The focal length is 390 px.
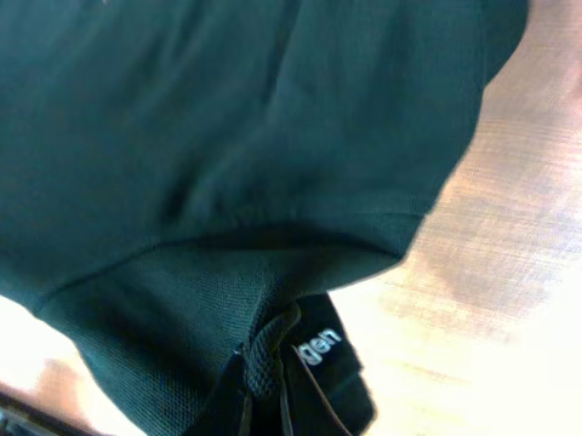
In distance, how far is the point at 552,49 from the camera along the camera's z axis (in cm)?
20.0

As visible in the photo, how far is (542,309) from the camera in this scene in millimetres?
238

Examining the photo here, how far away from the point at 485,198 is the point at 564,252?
51 mm

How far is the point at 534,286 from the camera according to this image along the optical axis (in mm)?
236

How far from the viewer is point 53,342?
1.479 feet

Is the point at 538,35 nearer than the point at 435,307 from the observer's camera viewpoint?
Yes

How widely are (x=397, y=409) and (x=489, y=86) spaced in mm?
232

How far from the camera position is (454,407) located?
0.279 meters

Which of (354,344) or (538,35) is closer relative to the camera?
(538,35)

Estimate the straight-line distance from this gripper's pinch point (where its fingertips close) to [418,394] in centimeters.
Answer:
23.4

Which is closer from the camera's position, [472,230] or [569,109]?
[569,109]

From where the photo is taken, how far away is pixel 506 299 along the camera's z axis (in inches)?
9.61

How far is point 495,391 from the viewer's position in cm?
26.5

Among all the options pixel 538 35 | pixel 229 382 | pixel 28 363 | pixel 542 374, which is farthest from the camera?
pixel 28 363

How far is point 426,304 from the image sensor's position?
0.264 metres

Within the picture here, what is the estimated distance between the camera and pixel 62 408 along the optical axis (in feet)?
1.613

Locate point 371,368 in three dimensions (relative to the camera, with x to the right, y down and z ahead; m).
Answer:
(0.060, 0.112, 0.295)

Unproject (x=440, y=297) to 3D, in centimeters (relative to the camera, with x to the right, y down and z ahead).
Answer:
(9.7, 5.2, 25.9)

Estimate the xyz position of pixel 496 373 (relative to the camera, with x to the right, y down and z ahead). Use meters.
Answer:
(0.133, 0.101, 0.260)

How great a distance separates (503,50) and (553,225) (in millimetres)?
99

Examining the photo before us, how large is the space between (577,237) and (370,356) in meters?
0.152

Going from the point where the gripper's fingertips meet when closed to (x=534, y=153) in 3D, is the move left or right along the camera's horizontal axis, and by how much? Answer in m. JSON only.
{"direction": "right", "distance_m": 0.135}

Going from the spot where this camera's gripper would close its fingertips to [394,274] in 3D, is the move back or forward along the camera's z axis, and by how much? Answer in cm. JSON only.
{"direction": "forward", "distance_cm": 17.2}

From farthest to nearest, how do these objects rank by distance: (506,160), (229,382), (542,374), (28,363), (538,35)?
(28,363) > (542,374) > (506,160) > (538,35) > (229,382)

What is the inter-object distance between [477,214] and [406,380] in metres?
0.133

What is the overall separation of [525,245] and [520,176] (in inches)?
1.60

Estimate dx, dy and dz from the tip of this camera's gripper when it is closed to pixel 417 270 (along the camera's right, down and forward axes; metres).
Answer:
(0.087, 0.000, 0.165)
